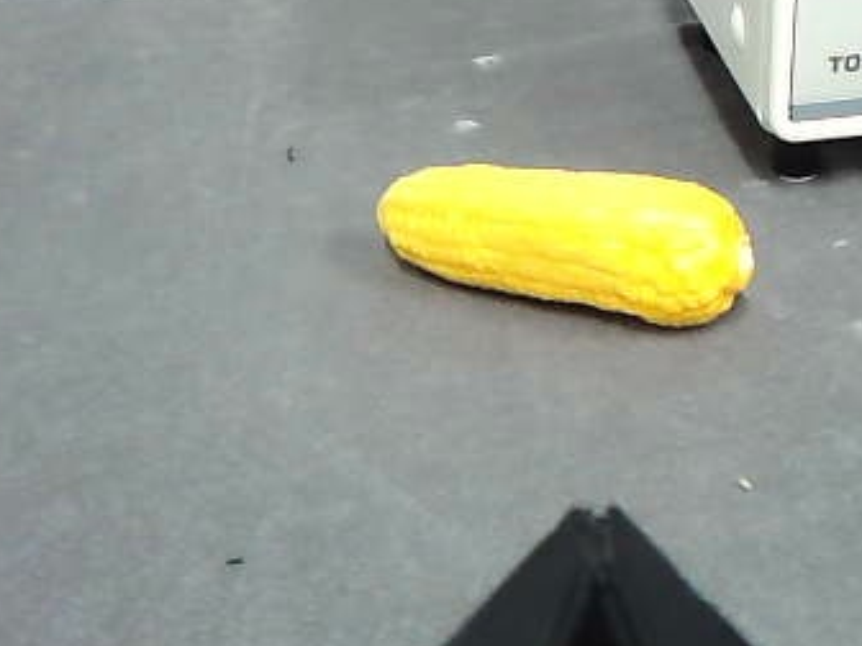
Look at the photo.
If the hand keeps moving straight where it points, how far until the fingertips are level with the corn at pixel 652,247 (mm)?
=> 230
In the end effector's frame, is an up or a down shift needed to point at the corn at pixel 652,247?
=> down
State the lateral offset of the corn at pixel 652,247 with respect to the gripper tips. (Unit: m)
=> right by 0.017
